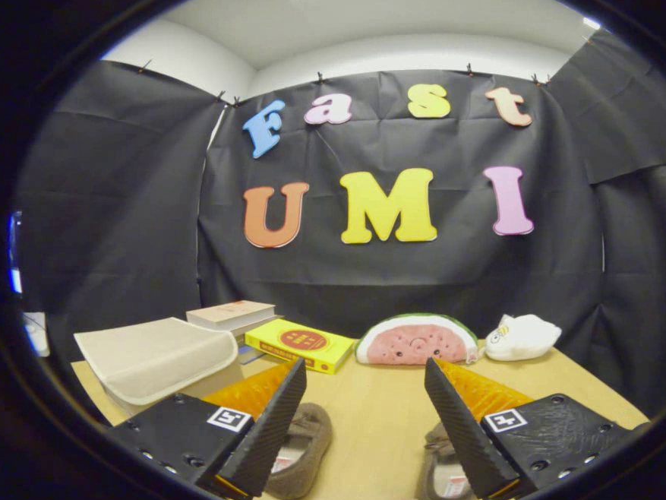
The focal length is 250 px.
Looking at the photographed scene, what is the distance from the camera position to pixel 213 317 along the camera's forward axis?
0.597 metres

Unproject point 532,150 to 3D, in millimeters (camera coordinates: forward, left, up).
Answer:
(638, -757, 463)

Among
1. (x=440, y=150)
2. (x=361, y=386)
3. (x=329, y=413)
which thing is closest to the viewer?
(x=329, y=413)

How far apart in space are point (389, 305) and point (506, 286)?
16.98 inches

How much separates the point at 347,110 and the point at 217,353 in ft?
3.688

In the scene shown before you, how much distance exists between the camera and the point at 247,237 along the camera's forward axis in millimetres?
1063

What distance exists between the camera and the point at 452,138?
2.588 ft

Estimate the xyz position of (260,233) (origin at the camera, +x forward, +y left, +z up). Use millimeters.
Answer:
(1039, 322, 81)

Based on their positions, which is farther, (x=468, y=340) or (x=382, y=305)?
(x=382, y=305)

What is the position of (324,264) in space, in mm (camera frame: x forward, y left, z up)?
(918, 32, -63)

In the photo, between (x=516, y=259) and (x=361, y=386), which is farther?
(x=516, y=259)

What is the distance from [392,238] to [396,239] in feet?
0.050

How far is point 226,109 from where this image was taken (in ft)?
3.909

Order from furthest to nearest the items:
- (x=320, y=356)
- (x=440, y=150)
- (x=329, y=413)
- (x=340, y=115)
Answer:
(x=340, y=115)
(x=440, y=150)
(x=320, y=356)
(x=329, y=413)

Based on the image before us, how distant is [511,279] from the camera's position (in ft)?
2.261

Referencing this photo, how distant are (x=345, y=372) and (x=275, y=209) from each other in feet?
2.626

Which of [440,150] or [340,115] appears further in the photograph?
[340,115]

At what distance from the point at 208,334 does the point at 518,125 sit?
126.4 cm

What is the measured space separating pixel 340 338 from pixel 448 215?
589mm

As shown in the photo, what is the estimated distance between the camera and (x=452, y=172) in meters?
0.784

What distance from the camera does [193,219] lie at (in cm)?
112.0

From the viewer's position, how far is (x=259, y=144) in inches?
43.52

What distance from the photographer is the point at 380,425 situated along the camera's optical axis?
10.53 inches
